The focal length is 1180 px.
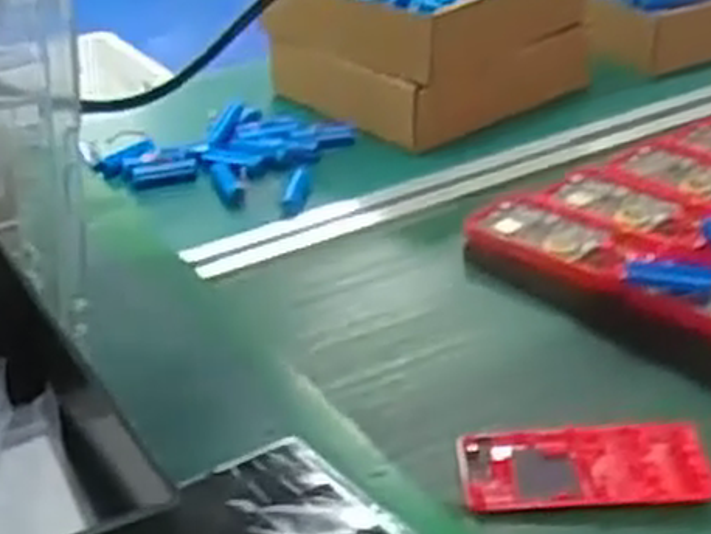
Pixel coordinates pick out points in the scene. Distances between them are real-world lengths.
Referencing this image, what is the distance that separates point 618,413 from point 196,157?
1.284 feet

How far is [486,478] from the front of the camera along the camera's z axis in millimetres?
622

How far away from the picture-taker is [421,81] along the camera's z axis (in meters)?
0.918

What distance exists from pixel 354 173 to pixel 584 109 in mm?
207

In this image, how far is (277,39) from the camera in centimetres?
103.1

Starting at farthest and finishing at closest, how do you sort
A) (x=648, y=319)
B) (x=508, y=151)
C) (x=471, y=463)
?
(x=508, y=151)
(x=648, y=319)
(x=471, y=463)

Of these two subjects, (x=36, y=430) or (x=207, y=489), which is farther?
(x=207, y=489)

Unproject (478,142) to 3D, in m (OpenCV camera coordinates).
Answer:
(0.096, -0.097, 0.978)

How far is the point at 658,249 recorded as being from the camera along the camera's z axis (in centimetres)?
78.8

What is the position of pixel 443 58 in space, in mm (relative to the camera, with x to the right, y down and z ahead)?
(63, -152, 915)

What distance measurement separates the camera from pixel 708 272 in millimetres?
746

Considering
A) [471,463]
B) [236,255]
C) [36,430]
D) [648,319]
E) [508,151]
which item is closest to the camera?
[36,430]

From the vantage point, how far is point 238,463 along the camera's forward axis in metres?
0.459

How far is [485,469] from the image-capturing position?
0.632 meters

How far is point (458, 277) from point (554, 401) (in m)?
0.130

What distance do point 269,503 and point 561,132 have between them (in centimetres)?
61.5

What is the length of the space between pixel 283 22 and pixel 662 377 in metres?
0.471

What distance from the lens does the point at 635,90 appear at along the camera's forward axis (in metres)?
1.028

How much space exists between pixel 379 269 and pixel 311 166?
0.448 feet

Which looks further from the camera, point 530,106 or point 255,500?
point 530,106

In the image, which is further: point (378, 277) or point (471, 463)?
point (378, 277)

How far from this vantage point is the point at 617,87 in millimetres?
1025

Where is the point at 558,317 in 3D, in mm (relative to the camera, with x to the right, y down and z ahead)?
(126, 33, 766)
